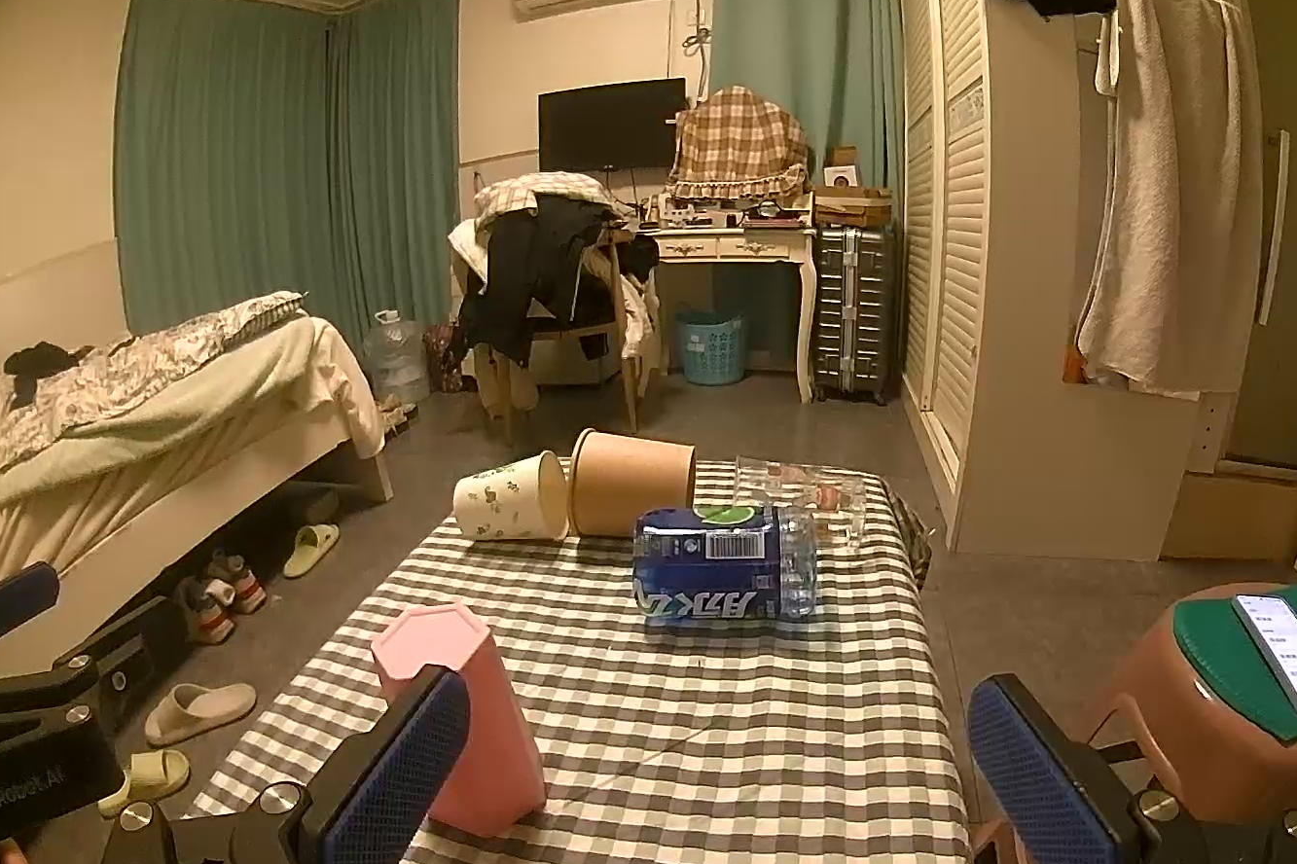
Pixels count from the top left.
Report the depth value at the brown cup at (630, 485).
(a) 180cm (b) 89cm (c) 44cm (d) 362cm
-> (c) 44cm
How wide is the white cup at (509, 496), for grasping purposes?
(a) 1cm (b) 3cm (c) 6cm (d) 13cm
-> (c) 6cm
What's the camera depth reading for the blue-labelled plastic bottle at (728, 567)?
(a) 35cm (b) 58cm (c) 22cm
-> (a) 35cm
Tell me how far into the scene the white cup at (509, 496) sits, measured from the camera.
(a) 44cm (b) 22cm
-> (a) 44cm
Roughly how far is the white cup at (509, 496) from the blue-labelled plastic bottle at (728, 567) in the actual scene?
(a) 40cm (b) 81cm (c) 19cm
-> (c) 19cm
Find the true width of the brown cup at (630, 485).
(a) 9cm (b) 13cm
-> (a) 9cm
